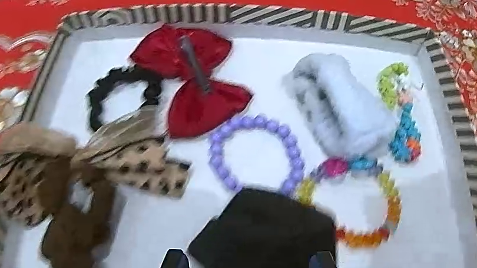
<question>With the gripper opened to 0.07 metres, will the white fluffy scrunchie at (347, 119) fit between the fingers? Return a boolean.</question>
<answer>True</answer>
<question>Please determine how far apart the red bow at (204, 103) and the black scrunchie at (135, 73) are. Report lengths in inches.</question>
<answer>2.6 inches.</answer>
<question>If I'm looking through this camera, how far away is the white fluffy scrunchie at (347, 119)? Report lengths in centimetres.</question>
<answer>22.9 centimetres.</answer>
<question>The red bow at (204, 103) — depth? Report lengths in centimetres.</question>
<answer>25.7 centimetres.</answer>
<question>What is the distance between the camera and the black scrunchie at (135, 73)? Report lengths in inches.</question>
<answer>10.7 inches.</answer>
